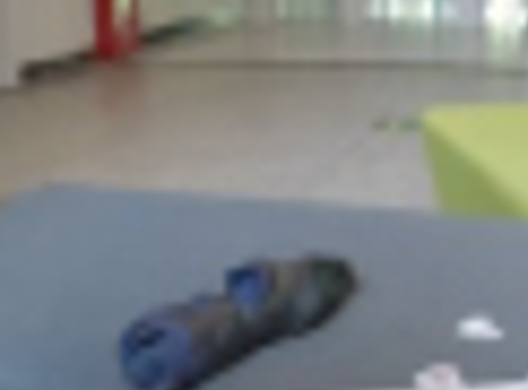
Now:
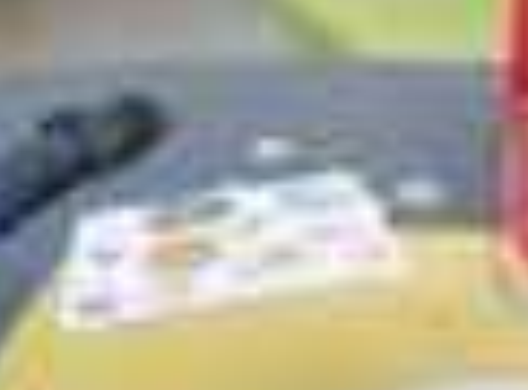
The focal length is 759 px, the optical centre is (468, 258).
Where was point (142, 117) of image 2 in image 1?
[336, 279]
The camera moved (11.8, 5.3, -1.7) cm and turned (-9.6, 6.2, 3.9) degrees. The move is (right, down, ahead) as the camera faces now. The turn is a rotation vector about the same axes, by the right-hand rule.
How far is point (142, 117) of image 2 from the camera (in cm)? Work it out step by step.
Match in image 1: (336, 279)
Lens distortion: too large to triangulate
Estimated depth ~ 67.1 cm
